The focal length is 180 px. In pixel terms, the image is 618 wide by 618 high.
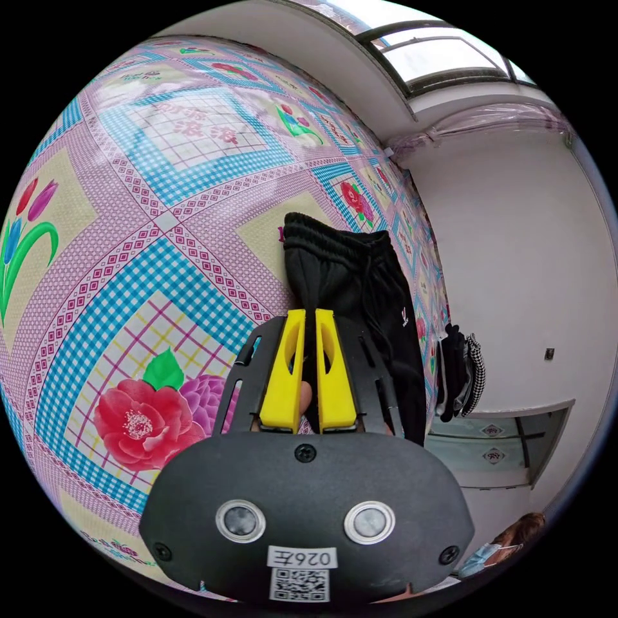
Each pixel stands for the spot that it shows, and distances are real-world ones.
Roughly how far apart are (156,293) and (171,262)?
28mm

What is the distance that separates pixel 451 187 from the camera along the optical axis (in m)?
1.024

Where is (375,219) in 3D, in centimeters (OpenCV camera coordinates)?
(17.4, -25.9, 45.0)

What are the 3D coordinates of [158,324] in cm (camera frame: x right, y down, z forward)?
(-11.8, 0.8, 10.9)

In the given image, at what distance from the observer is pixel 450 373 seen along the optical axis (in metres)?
0.793

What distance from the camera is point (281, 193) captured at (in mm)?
217

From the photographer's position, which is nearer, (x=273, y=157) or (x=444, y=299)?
(x=273, y=157)

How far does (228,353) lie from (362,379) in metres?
0.121

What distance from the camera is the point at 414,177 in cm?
123.6

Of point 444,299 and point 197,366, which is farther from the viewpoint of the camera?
point 444,299

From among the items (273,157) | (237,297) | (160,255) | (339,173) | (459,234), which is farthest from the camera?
(459,234)

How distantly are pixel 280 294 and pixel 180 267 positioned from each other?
0.349 feet

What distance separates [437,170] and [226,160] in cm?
183.0

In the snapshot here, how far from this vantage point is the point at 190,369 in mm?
122

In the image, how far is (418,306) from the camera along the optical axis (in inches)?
25.18

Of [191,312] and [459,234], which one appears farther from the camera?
[459,234]

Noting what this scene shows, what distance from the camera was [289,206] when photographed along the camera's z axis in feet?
0.737

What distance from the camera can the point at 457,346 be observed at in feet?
2.596

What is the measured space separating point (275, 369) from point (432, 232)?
1.714 m

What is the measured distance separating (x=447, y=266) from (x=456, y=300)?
0.944 ft

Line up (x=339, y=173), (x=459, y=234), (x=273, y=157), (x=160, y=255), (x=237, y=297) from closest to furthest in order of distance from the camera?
(x=160, y=255), (x=237, y=297), (x=273, y=157), (x=339, y=173), (x=459, y=234)

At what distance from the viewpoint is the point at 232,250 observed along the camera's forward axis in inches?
6.35

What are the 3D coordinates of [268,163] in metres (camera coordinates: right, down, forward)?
(-0.065, -0.215, 0.205)
